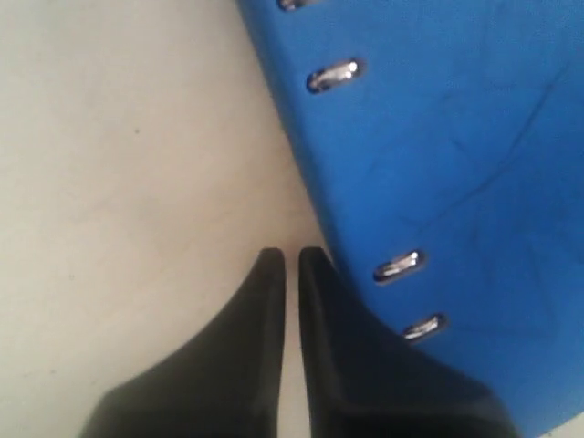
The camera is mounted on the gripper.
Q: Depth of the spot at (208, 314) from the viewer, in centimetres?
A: 13.6 centimetres
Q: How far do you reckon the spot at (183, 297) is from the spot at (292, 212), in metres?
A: 0.041 metres
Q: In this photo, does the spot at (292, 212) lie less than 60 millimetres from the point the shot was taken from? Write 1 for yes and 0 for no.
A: 0
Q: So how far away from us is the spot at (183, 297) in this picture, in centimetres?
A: 13.5 centimetres
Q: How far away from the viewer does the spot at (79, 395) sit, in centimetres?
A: 13.5 centimetres
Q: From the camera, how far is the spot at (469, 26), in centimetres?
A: 10.3 centimetres
